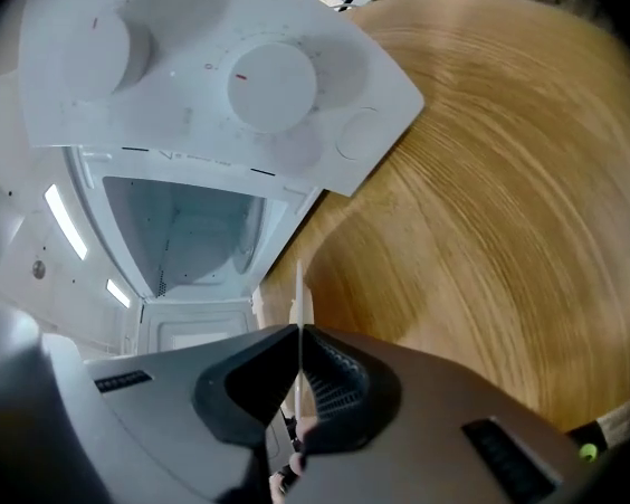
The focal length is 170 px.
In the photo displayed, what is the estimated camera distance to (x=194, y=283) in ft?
1.038

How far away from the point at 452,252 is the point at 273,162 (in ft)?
0.412

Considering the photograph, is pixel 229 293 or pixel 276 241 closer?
pixel 276 241

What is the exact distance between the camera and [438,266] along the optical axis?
0.098 m

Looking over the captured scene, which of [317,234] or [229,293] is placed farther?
[229,293]

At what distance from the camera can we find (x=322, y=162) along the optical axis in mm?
104

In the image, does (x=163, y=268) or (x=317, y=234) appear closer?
(x=317, y=234)

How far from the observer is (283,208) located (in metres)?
0.180

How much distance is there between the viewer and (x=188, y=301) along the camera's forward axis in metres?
0.289

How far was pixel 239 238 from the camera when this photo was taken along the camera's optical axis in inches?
14.70

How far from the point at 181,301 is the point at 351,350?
0.357m

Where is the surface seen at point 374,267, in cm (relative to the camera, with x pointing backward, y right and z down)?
(-14.0, 5.1, 1.3)

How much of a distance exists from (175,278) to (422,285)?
41.9 cm

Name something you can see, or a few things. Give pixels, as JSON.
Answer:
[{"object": "plate", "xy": [299, 293]}]

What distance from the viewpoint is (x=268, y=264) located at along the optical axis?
0.268 metres

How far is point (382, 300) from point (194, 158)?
0.603ft

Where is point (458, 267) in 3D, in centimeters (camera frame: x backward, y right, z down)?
(-8.8, 8.9, 1.0)

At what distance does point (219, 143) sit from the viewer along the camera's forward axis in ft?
0.250
